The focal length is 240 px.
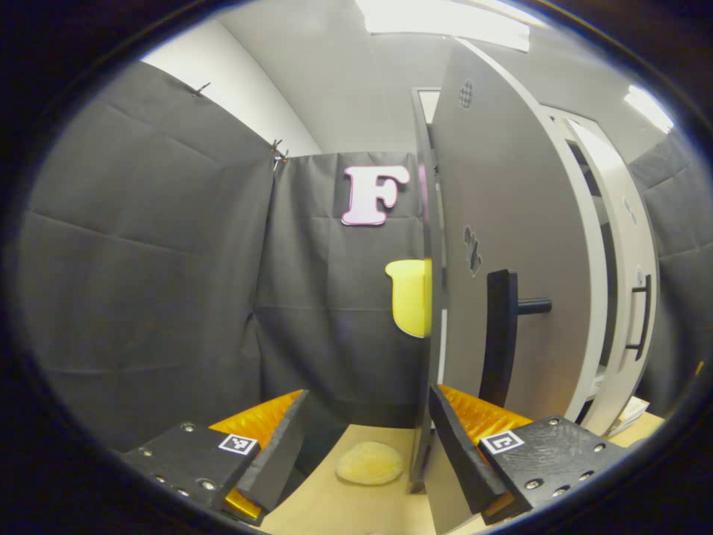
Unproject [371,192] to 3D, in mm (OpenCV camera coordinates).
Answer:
(63, -367, 979)

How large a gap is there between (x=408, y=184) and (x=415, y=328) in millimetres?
683

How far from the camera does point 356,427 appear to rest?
2.545 ft

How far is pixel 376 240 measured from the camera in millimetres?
916

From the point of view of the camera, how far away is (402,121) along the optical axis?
2.094 meters

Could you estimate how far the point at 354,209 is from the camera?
3.178ft

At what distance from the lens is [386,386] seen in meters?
0.784

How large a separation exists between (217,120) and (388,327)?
116.4cm

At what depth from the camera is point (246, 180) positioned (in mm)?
882

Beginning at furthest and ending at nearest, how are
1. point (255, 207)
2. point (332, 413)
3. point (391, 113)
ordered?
point (391, 113) > point (255, 207) > point (332, 413)

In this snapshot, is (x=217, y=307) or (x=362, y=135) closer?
(x=217, y=307)

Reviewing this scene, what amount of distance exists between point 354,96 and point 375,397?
2662 millimetres

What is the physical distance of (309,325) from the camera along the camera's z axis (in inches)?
33.51

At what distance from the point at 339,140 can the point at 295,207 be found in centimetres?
213.4

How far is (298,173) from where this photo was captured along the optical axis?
104.2cm

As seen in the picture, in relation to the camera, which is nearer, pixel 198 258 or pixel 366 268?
pixel 198 258

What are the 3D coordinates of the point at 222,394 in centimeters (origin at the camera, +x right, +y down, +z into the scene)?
(-47.2, 49.4, 61.4)

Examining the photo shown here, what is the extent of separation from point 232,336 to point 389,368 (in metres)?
0.590

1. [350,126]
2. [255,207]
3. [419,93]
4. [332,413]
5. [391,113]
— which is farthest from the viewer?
[350,126]

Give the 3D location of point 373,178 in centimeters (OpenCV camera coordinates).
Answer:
(7.1, -45.2, 99.6)

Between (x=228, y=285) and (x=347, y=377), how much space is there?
0.580 m

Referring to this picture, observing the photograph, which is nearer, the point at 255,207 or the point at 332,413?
the point at 332,413

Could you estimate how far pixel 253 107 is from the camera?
131.4 cm
